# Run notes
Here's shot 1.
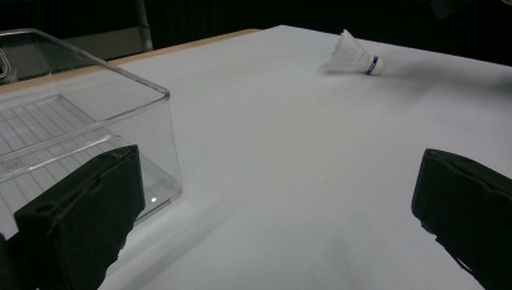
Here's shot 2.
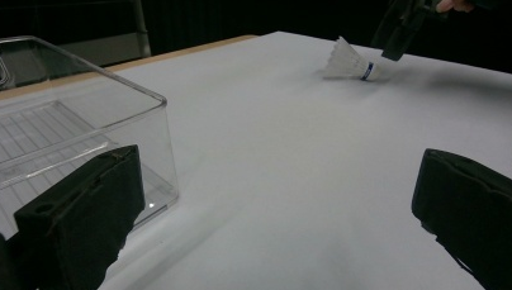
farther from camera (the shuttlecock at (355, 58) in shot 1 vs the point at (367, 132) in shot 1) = The shuttlecock at (355, 58) in shot 1
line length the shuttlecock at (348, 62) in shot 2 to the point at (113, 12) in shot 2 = 1522 millimeters
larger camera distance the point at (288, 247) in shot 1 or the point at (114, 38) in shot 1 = The point at (114, 38) in shot 1
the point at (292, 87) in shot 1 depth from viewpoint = 368 millimeters
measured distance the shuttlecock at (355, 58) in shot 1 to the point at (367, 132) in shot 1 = 175 millimeters
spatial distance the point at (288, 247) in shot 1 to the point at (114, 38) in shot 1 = 1755 millimeters
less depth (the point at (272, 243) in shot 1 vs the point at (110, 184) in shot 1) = The point at (110, 184) in shot 1
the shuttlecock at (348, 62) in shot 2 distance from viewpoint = 414 millimeters
